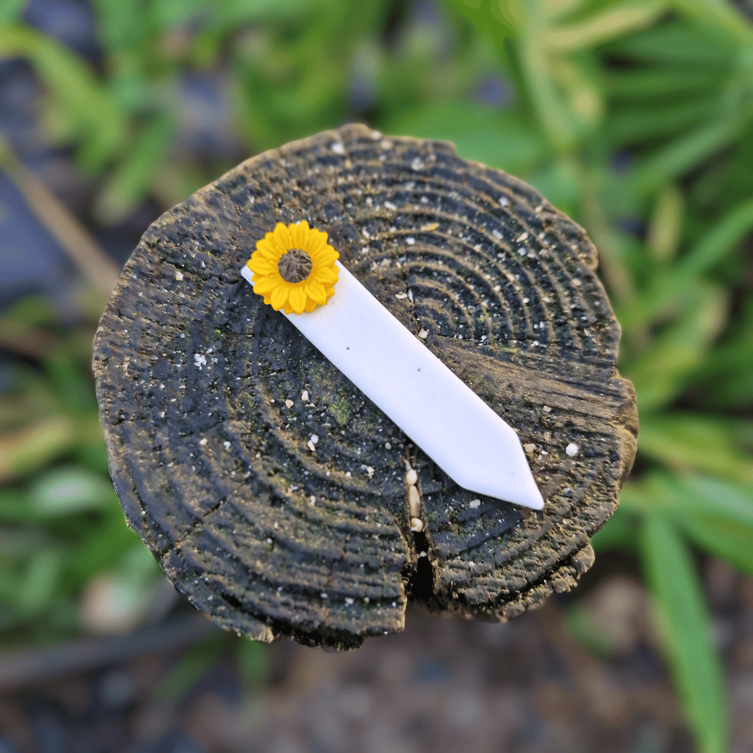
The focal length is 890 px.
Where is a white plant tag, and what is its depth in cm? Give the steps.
Location: (417, 393)
Edges: (243, 267), (541, 508)
Span in the image = sqrt((541 - 243)^2 + (508 - 267)^2) = 383 px
Physical span ≈ 6.1 cm
Distance = focal length * physical span / span in the image = 890 * 6.1 / 383 = 14.2 cm
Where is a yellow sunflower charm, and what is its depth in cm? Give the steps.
Location: (294, 268)
Edges: (281, 222), (306, 310)
Span in the image = sqrt((306 - 281)^2 + (310 - 222)^2) = 91 px
Physical span ≈ 1.4 cm
Distance = focal length * physical span / span in the image = 890 * 1.4 / 91 = 13.7 cm
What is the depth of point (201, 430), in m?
0.14
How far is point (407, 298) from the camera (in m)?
0.15
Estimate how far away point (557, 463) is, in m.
0.14
